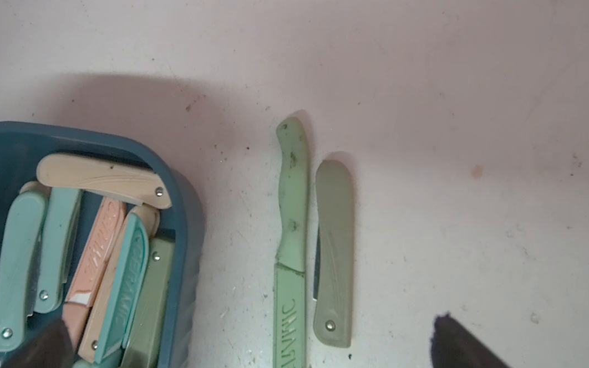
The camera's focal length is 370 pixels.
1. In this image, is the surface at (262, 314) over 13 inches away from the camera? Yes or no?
no
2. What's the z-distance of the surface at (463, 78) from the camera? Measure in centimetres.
Roughly 24.0 centimetres from the viewpoint.
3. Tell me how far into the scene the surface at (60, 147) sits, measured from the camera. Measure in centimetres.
23.5 centimetres or so.
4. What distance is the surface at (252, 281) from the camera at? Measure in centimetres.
24.6 centimetres or so.
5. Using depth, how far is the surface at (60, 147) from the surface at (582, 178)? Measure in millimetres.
Just about 319 millimetres.
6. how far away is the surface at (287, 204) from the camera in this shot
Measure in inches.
It's roughly 9.3 inches from the lens.
